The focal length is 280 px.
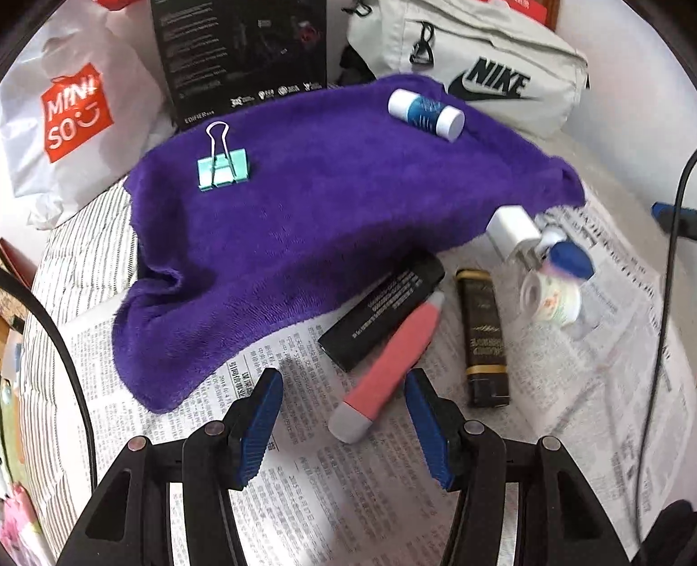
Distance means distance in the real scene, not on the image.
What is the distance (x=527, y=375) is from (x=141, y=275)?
0.213m

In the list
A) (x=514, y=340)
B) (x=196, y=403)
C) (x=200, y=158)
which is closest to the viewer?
(x=196, y=403)

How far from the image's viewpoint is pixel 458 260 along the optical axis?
164 millimetres

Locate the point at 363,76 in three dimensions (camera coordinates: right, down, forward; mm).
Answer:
(24, -325, 345)

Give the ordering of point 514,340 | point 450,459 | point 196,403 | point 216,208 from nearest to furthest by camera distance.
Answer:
point 450,459
point 196,403
point 514,340
point 216,208

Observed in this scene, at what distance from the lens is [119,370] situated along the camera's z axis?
9.4cm

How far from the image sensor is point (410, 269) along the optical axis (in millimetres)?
145

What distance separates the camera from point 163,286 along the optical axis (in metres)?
0.115

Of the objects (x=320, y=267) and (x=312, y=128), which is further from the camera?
(x=312, y=128)

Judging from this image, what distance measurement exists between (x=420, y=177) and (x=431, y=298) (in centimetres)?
11.2

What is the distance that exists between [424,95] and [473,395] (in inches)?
12.76

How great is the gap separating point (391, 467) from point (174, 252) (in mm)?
168

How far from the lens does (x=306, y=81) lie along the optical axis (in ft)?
0.994

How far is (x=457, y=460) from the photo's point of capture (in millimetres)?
62

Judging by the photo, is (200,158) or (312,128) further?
(312,128)

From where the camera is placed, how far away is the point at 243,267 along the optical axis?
153 millimetres

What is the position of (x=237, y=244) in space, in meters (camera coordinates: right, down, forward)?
(-0.069, -0.025, 0.162)

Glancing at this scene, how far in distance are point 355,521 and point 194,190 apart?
24.7 cm

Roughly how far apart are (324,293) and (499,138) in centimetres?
24.9

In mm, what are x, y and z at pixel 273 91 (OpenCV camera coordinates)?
(-97, -259, 297)

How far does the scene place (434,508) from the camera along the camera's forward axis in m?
0.086

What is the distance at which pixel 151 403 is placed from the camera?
0.102 metres
